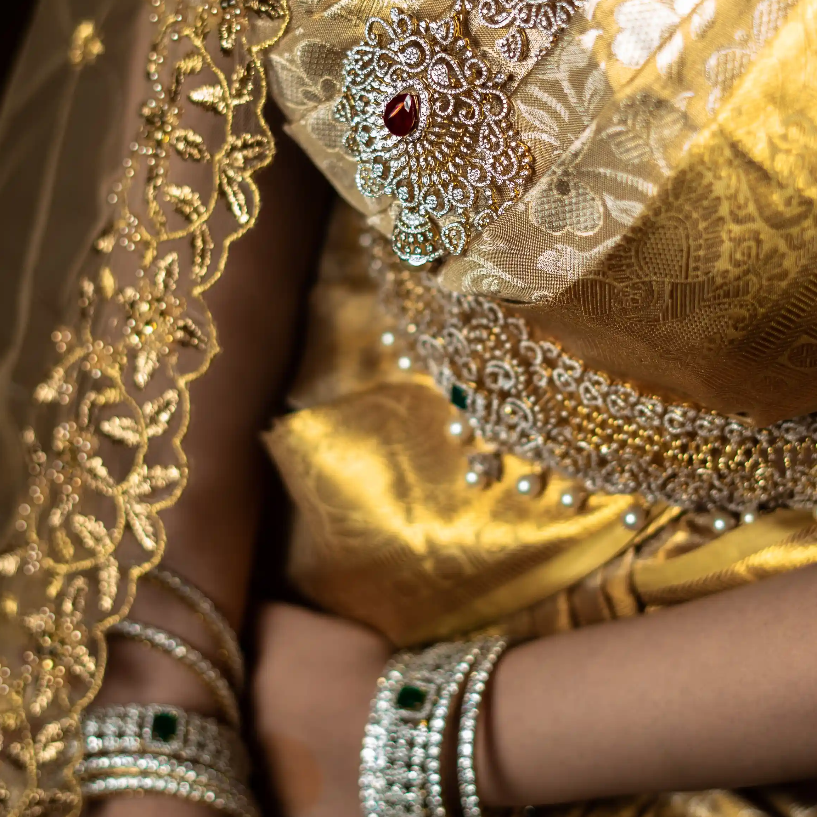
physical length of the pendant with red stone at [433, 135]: 73 mm
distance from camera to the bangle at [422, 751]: 727 mm
